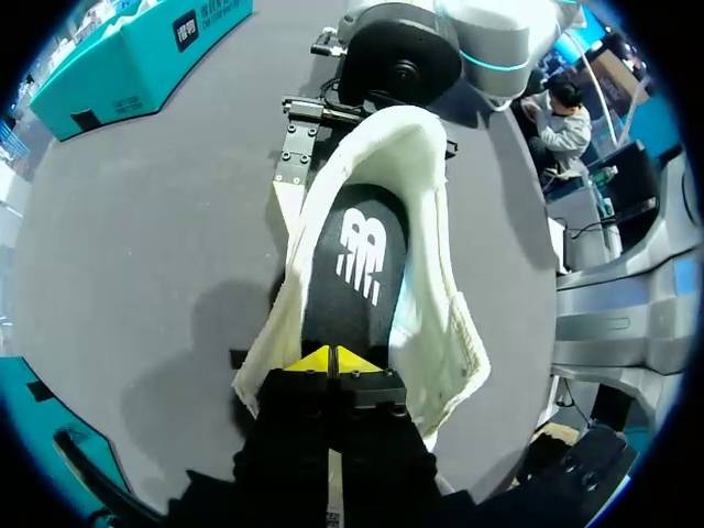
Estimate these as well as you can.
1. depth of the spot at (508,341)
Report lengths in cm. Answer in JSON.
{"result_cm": 21.9}
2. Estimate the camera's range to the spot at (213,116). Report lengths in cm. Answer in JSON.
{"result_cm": 18.7}
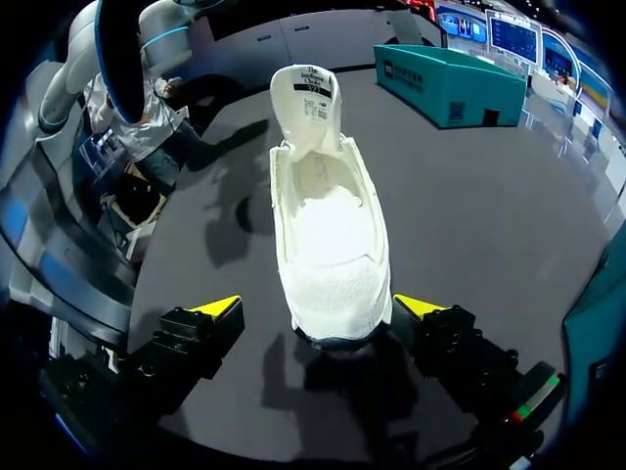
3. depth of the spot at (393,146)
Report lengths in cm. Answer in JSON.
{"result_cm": 31.7}
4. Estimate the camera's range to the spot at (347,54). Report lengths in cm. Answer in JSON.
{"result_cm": 179.9}
